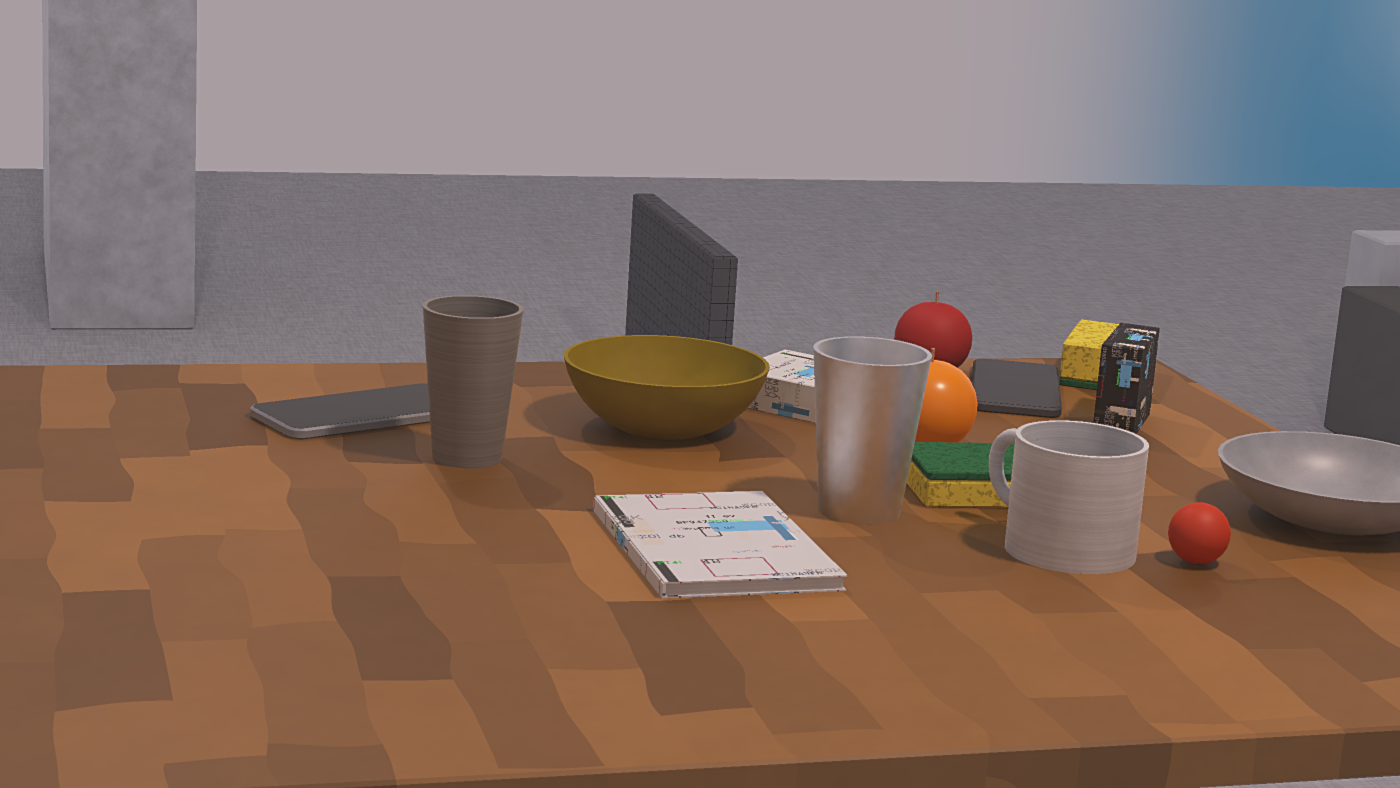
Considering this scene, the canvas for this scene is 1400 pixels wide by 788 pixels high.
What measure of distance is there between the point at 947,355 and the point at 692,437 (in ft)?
0.980

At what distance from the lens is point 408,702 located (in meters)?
1.282

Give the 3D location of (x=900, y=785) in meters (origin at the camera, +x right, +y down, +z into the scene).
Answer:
(0.103, 0.202, 1.262)

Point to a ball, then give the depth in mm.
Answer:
(1199, 533), 1567 mm

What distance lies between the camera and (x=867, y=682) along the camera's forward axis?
1351 millimetres

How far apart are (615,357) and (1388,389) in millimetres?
2667

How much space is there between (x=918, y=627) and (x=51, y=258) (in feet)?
11.028

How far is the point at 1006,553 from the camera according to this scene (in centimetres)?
158.5

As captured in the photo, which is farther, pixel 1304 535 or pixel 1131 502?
pixel 1304 535

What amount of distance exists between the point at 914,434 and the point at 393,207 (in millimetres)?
4379

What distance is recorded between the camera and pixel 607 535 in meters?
1.570

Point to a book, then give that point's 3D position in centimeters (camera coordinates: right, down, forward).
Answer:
(717, 544), at (1.1, 9.4, 153.4)

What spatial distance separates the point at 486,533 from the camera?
61.35 inches

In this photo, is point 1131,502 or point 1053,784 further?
point 1131,502

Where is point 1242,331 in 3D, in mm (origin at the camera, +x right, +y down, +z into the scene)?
(1143, -132, 5159)

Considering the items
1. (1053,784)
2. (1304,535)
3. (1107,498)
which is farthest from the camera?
(1304,535)

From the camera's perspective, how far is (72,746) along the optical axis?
3.944 ft

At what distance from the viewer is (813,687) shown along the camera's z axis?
52.70 inches

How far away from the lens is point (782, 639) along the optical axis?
4.617 ft
